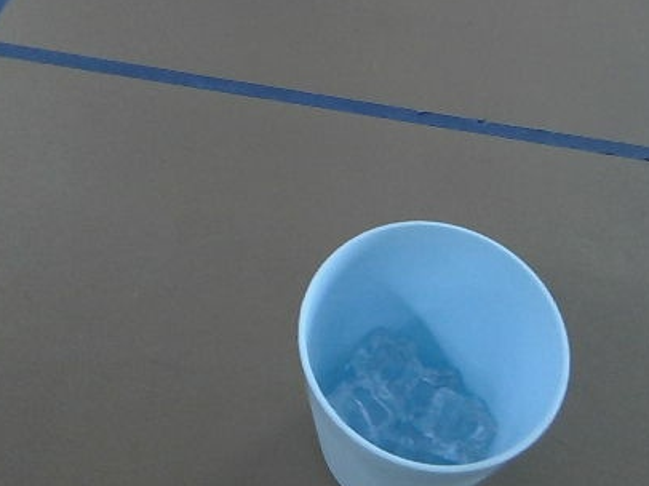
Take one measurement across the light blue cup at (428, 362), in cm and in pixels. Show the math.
Actual size ~ 7.7 cm
Edges: (308, 392), (566, 330)
Size in pixels = sqrt((566 - 308)**2 + (392 - 330)**2) = 265 px
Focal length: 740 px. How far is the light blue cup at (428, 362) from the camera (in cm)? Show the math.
Distance = focal length * actual size / size in pixels = 740 * 7.7 / 265 = 21.5 cm
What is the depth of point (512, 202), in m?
0.356
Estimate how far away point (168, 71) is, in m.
0.386
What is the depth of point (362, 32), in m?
0.421
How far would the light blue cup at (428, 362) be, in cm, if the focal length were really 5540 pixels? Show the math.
Distance = focal length * actual size / size in pixels = 5540 * 7.7 / 265 = 161.0 cm
